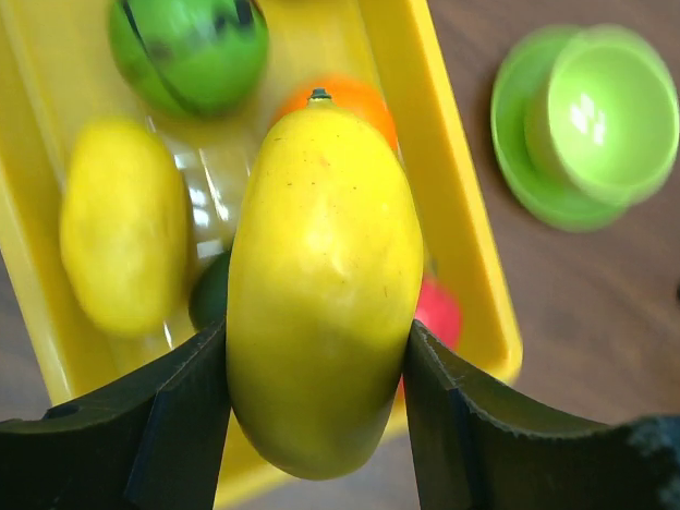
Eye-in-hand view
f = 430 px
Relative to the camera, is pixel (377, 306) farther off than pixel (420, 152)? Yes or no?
no
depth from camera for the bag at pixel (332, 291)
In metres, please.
The camera can't see the bag from here.
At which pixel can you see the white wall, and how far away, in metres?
This image doesn't seem to have a white wall in it.
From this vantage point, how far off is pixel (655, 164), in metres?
0.292 m.
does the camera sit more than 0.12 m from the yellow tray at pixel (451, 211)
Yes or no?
yes
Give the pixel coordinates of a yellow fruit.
(320, 266)
